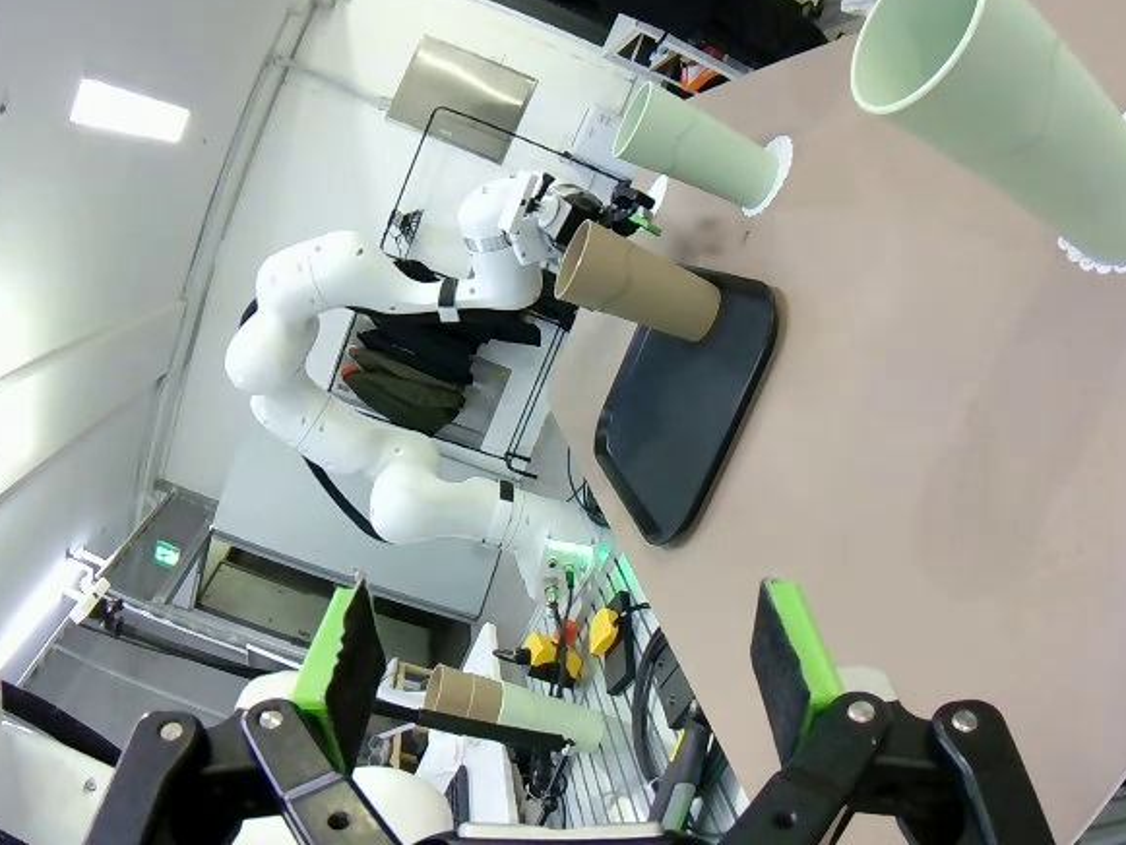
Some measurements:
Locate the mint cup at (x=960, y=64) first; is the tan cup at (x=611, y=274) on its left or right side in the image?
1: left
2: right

1

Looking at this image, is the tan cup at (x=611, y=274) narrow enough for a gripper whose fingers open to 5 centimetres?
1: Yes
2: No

2

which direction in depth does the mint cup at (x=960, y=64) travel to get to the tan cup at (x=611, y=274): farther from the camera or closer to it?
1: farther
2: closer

1

